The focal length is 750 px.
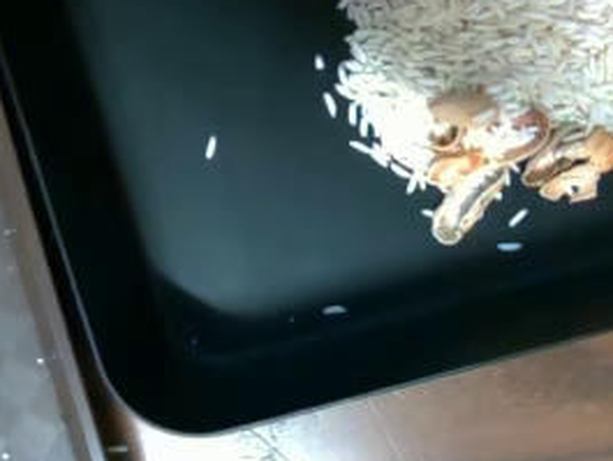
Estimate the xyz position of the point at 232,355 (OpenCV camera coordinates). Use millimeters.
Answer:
(-23, 39, 228)

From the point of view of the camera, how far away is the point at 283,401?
199 millimetres

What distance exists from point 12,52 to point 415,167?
0.116 metres

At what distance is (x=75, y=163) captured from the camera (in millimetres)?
212

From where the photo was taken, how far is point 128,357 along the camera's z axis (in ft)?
0.676

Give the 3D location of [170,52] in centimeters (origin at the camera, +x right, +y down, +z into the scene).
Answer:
(-4.0, -5.2, 22.2)

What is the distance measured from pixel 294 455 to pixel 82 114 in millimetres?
122

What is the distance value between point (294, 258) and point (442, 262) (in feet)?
0.145

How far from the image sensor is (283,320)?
0.749 ft

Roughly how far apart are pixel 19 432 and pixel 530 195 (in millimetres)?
173

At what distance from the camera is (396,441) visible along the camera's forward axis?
0.233 metres

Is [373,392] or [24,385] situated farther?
[24,385]

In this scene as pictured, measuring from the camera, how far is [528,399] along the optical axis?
0.232 m

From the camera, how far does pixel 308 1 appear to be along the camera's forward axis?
22.0cm

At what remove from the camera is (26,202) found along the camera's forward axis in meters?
0.222

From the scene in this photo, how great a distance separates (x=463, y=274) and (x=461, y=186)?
0.026 m

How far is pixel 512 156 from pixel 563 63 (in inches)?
1.13

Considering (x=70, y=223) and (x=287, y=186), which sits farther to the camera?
(x=287, y=186)

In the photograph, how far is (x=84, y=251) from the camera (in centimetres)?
20.3

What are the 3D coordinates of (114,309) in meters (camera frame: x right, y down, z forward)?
(-0.054, 0.022, 0.209)
